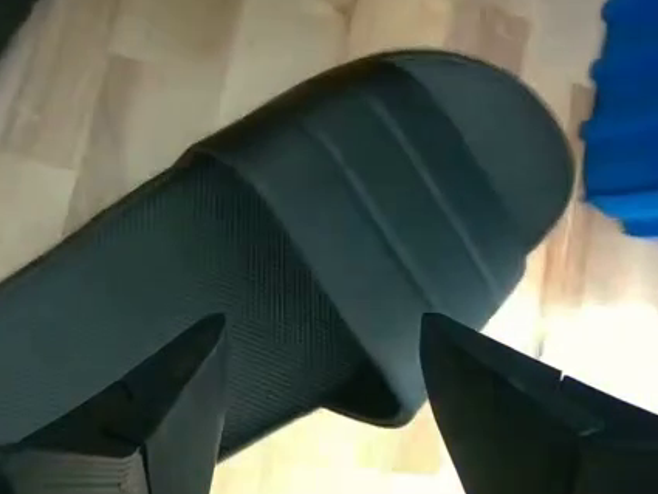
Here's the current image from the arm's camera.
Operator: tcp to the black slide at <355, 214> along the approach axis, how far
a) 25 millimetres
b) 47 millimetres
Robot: b
